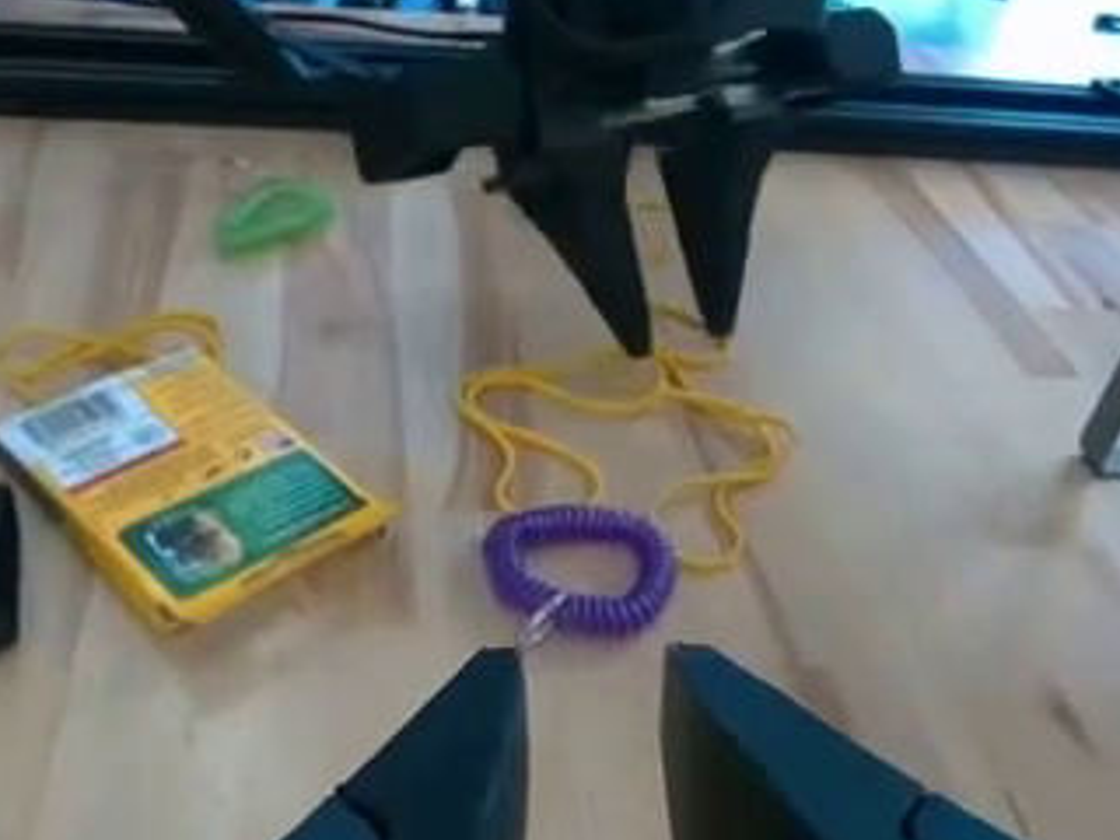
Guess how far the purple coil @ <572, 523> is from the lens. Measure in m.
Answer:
0.337 m, roughly.
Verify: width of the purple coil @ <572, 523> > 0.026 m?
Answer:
Yes
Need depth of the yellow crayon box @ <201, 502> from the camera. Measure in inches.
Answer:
I'd say 12.7 in.
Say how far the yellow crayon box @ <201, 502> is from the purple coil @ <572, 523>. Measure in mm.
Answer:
Looks like 107 mm.
